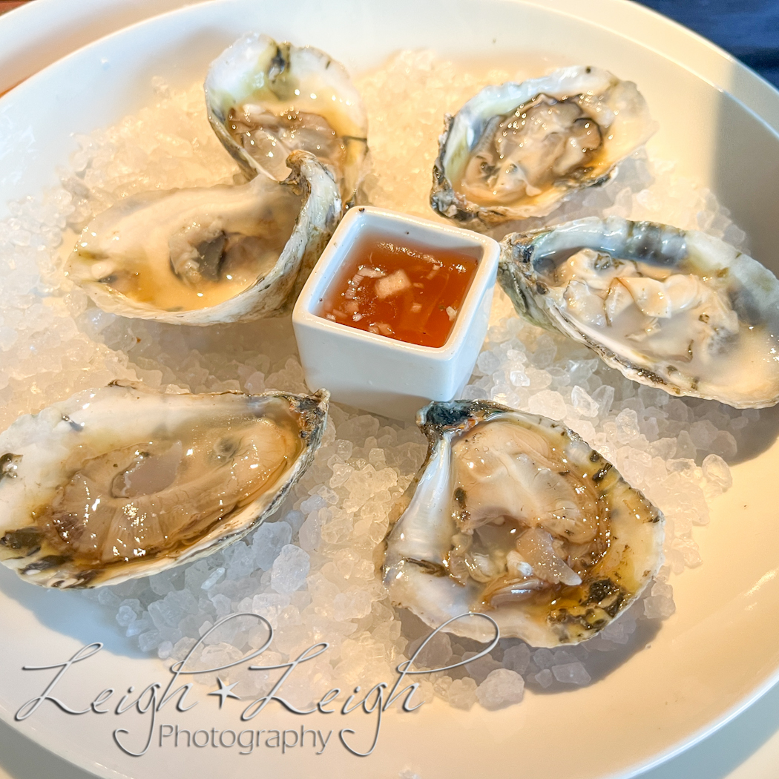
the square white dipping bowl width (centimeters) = 5
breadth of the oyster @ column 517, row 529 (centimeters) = 7
